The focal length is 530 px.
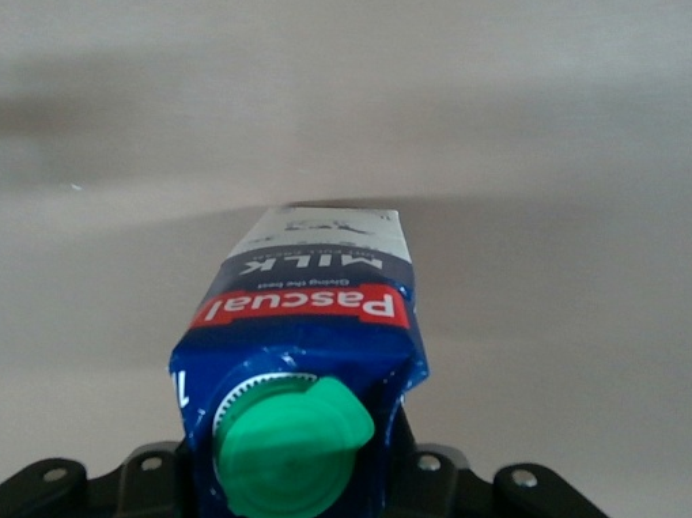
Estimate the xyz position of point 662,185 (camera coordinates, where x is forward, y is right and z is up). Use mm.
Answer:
(329, 199, 46)

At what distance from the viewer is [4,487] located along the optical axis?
10.6 cm

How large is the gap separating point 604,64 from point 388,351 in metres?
0.270

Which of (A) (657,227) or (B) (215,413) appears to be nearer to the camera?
(B) (215,413)

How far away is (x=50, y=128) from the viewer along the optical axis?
304 millimetres

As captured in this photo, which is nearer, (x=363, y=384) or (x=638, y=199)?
(x=363, y=384)

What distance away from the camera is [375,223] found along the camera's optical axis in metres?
0.266

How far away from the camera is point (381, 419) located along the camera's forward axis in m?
0.121

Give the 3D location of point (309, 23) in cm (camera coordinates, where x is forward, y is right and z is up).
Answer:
(29.3, -2.1, 13.4)

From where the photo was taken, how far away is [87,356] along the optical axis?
347 millimetres

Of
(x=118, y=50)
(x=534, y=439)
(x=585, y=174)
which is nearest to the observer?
(x=118, y=50)

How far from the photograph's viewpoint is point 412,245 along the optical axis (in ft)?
1.096

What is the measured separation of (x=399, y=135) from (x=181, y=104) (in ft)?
0.424

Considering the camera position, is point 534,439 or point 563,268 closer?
point 563,268

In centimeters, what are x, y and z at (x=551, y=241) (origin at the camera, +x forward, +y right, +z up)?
(33.7, 13.1, 1.1)

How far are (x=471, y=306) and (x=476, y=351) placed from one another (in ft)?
0.107

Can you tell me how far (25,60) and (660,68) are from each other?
0.370m

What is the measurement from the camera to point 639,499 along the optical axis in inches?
15.65

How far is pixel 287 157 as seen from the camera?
315 mm

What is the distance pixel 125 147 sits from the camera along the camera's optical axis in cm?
30.9

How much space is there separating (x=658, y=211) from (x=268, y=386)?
0.312m

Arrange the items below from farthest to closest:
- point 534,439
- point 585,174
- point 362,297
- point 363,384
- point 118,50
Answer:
point 534,439 > point 585,174 > point 118,50 > point 362,297 > point 363,384

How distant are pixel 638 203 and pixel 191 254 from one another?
0.284 metres
